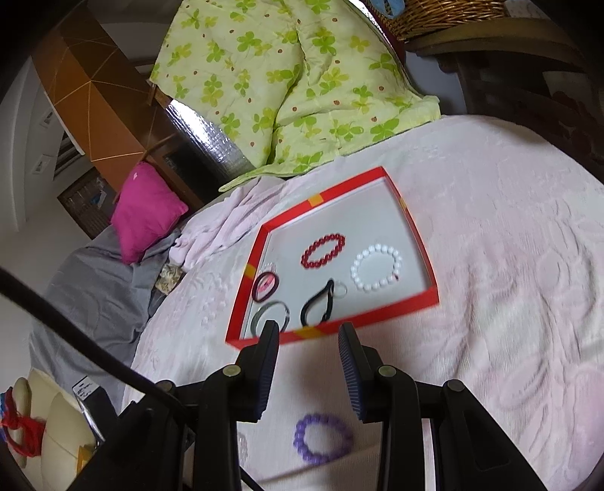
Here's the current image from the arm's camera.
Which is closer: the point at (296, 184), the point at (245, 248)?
point at (245, 248)
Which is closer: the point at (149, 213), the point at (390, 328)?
point at (390, 328)
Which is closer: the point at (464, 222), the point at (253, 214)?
point at (464, 222)
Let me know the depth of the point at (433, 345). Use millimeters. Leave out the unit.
177
